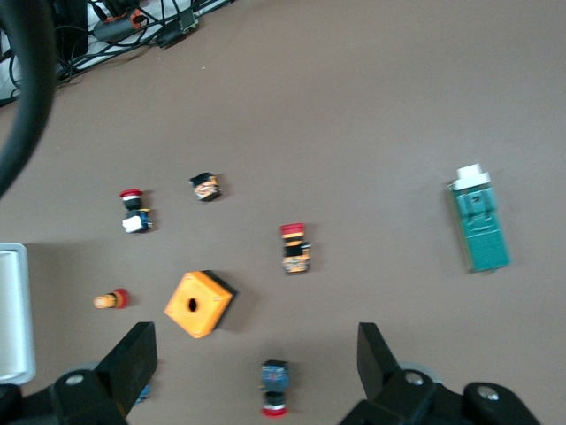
the red-capped push button at (275, 388) distance from lens (cm):
52
the spot at pixel (44, 65) observed depth (cm):
9
the spot at pixel (80, 244) z-depth (cm):
70
depth order the spot at pixel (114, 115) vs the spot at pixel (549, 321) - farther:
spot at pixel (114, 115)
line length the spot at pixel (114, 115) to the red-capped push button at (275, 388) (cm):
60
